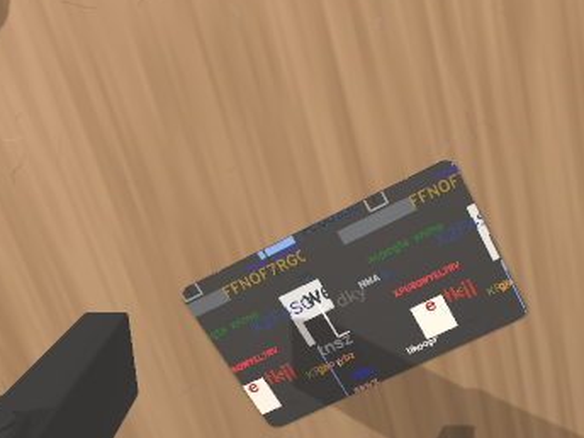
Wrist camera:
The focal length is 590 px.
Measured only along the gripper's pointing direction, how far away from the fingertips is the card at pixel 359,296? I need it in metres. 0.037 m.
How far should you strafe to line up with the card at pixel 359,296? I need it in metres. Left by 0.002 m.
